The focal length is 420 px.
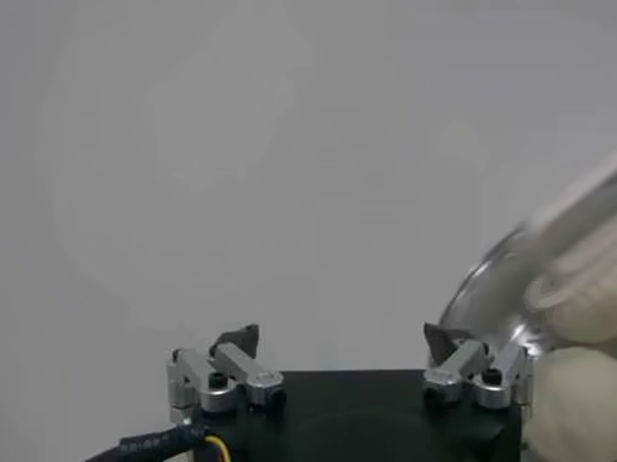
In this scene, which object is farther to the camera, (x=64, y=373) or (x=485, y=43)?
(x=64, y=373)

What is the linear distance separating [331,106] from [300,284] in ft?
0.79

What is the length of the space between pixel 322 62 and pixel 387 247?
258 mm

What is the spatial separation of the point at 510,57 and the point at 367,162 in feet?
0.75

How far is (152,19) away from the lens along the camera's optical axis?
0.54 m

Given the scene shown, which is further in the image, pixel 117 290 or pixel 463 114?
pixel 117 290

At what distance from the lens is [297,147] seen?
0.56 meters

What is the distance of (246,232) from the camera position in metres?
0.57

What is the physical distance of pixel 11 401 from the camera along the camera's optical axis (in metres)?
0.61

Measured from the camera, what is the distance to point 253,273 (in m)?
0.57

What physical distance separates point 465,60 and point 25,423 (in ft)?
2.64

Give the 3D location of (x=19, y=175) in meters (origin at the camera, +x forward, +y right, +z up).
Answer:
(0.576, -0.398, 0.077)

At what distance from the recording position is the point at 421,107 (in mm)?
546

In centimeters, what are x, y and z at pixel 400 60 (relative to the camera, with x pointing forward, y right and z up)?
(54.0, 12.0, 22.1)

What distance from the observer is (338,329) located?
56.5 centimetres

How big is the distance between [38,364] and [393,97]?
631mm

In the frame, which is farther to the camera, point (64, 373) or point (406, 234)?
point (64, 373)

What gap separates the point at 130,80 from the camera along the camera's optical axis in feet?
1.81

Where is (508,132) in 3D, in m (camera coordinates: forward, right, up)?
(0.537, 0.262, 0.129)

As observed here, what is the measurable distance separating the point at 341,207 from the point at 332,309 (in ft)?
0.46

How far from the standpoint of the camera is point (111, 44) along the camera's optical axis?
546 mm
